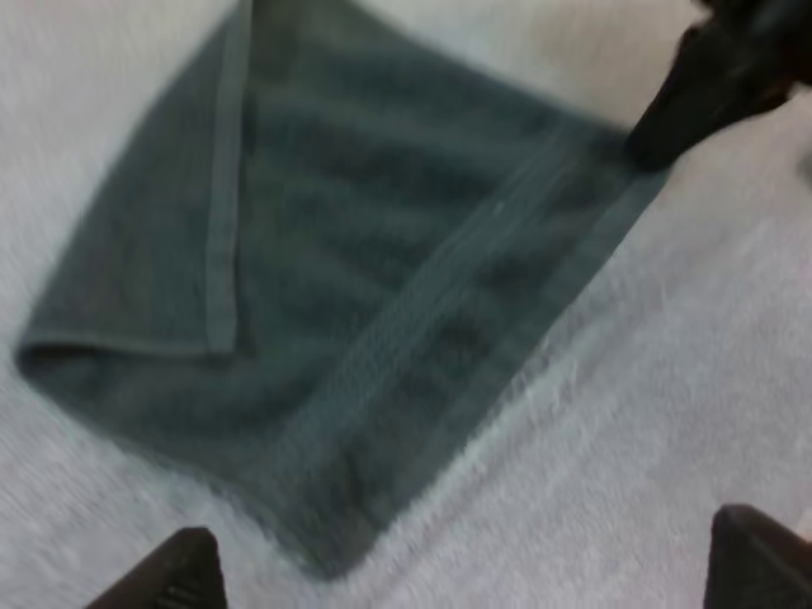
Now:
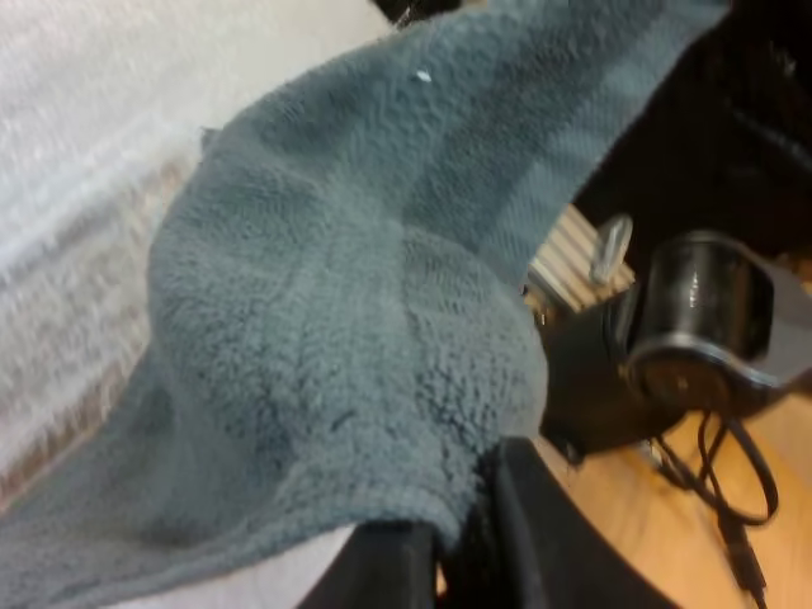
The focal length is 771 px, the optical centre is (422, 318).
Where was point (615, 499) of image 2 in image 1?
out of view
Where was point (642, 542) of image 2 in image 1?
out of view
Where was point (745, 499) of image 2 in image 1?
out of view
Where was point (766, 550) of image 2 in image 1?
out of view
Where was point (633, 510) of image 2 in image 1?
out of view
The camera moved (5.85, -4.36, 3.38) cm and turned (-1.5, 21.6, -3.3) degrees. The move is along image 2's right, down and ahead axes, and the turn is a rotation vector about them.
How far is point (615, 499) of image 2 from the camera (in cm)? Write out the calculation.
In image 1: out of view, so can't triangulate
Depth ≈ 52.6 cm
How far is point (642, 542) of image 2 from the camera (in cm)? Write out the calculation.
In image 1: out of view, so can't triangulate
Depth ≈ 52.5 cm
